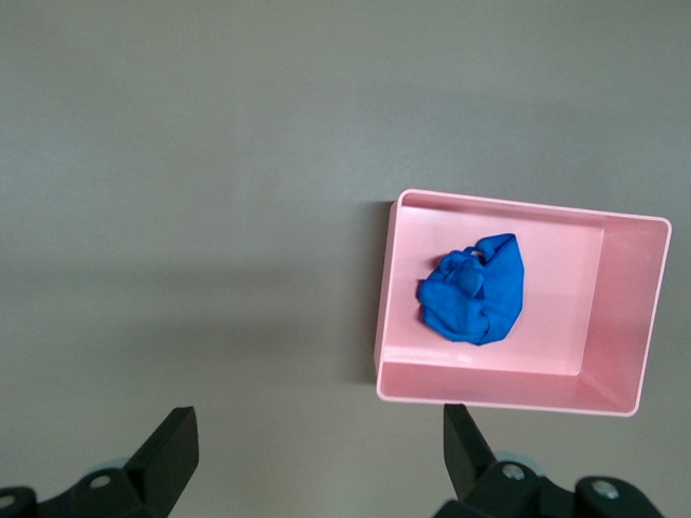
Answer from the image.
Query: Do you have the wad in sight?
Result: Yes
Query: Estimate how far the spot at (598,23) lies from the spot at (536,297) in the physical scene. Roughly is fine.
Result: 0.37 meters
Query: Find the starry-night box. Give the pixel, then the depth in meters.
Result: Not found
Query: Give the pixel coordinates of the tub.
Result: (507,389)
